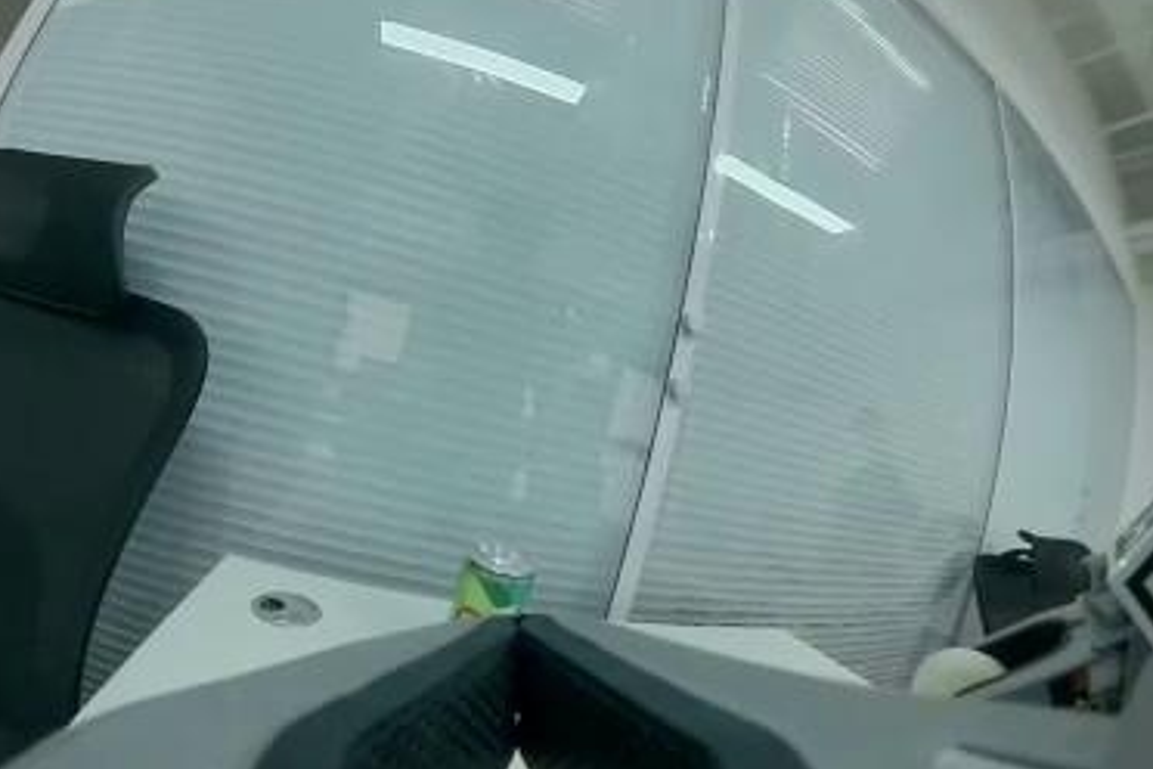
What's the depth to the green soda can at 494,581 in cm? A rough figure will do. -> 38 cm.
